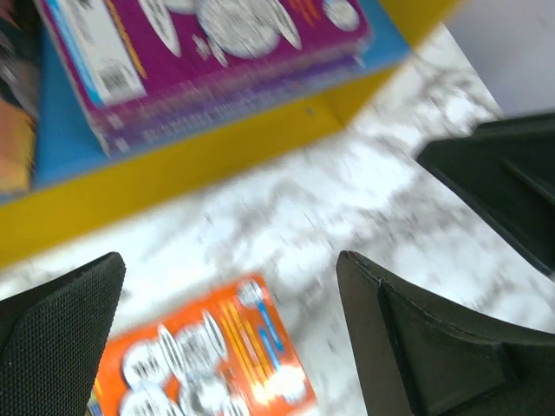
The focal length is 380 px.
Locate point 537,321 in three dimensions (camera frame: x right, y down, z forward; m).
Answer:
(0.305, 0.133, 0.461)

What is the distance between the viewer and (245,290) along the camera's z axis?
341 mm

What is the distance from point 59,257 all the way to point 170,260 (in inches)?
3.95

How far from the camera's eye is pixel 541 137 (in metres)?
0.160

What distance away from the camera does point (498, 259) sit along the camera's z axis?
474mm

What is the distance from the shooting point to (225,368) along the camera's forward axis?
12.49 inches

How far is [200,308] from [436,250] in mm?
285

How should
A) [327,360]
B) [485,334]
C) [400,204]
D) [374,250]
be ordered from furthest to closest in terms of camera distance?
[400,204] > [374,250] > [327,360] > [485,334]

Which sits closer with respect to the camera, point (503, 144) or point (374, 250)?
point (503, 144)

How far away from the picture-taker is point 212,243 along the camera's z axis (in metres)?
0.375

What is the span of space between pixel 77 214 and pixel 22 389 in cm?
29.2

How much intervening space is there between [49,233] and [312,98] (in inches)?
12.59

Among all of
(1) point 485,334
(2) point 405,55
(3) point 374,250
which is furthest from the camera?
(3) point 374,250

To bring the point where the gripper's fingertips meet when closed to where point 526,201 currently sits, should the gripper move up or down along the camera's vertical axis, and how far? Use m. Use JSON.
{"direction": "up", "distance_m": 0.023}

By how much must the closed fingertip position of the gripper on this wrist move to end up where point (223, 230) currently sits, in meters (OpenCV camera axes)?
(-0.037, 0.003, 0.235)

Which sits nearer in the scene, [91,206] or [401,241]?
[91,206]

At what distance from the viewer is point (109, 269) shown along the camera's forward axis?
5.02 inches

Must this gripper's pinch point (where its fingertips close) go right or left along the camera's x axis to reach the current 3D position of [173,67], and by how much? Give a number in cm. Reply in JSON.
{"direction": "left", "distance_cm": 4.0}

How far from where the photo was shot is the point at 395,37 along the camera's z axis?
336mm

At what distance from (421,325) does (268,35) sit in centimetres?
20.7

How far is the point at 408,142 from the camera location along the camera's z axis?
0.492 m

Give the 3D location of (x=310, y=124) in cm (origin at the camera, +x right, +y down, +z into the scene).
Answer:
(3.7, -9.7, 44.3)

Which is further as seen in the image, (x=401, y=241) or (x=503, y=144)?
(x=401, y=241)

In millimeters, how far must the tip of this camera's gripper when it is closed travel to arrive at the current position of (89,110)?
114

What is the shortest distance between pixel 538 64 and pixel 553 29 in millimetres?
44

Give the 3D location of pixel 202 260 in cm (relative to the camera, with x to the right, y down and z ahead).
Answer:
(-7.4, 5.2, 36.7)

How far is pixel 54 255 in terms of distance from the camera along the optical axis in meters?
0.327
